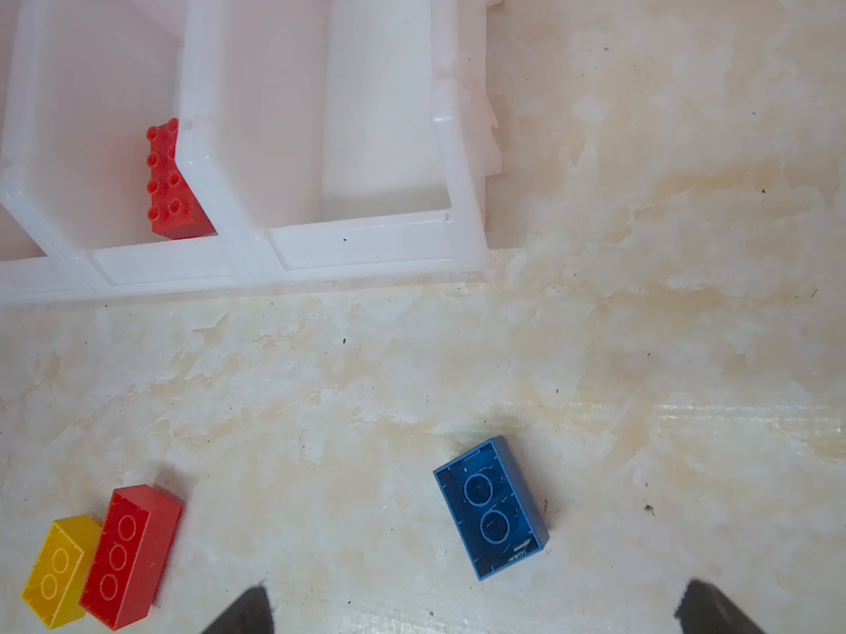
### Is it wrong to say the blue brick @ 482,484 isn't to the right of the yellow brick @ 51,592?
yes

### Between the blue brick @ 482,484 and the yellow brick @ 51,592, which has the larger pixel column number, counting from the image's left edge: the blue brick @ 482,484 or the yellow brick @ 51,592?
the blue brick

